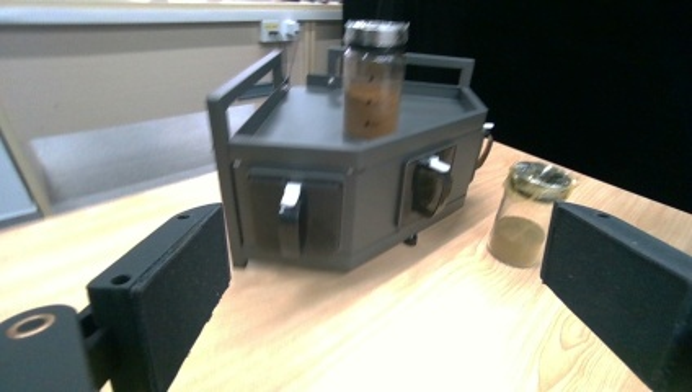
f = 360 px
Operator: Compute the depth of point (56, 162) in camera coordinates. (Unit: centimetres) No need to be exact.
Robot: Estimated at 133 cm.
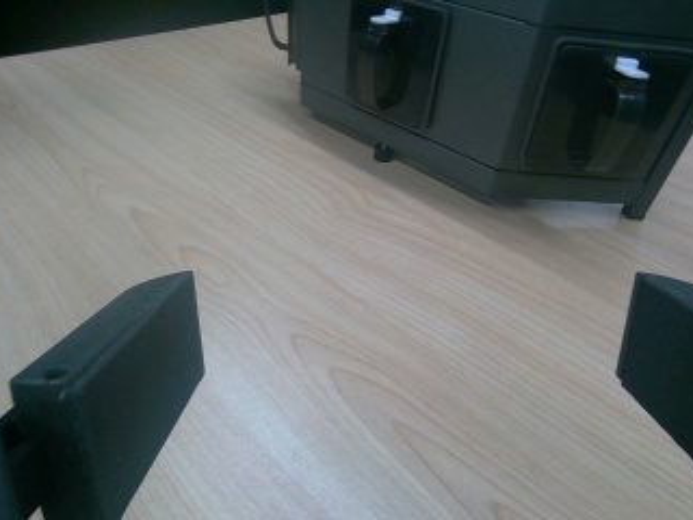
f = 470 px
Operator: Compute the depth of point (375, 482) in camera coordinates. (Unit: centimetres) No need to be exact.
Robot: Estimated at 23 cm.
